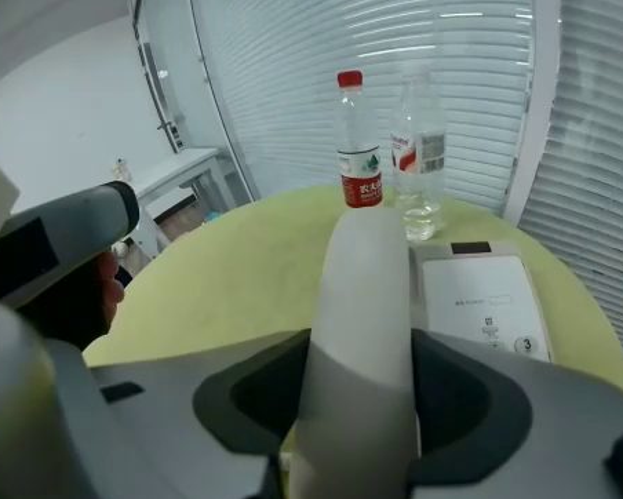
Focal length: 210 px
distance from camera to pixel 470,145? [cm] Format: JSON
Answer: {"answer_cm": 27.3}
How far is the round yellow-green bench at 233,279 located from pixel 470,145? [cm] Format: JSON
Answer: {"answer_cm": 46.8}
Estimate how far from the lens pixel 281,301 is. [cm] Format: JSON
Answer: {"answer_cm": 27.3}
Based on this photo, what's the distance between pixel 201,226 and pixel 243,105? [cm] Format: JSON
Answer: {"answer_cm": 54.3}
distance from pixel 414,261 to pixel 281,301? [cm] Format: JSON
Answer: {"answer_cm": 17.4}
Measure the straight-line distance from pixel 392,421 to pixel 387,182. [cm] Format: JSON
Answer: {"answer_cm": 49.0}
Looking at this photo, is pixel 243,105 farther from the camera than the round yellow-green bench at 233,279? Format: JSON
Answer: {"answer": true}
